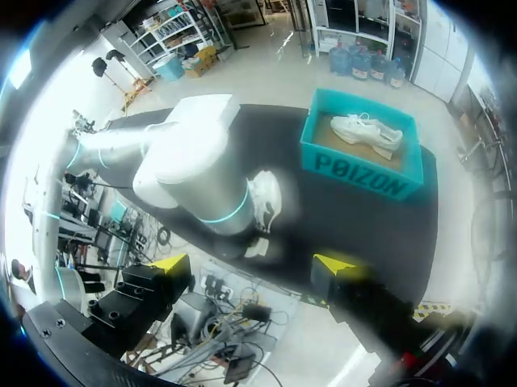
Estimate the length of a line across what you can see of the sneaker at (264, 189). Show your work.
Actual size: about 17.5 cm
Opposite edges: (261, 171), (271, 222)
Apparent size = sqrt((271 - 261)^2 + (222 - 171)^2) = 52 px
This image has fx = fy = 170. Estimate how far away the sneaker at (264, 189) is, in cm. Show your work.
Distance from the camera = focal length * actual size / apparent size = 170 * 17.5 / 52 = 57.2 cm
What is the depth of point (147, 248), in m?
1.594
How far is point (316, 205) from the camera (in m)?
0.534
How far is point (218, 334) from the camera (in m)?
0.906
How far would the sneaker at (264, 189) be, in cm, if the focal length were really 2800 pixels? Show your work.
Distance from the camera = focal length * actual size / apparent size = 2800 * 17.5 / 52 = 942.3 cm
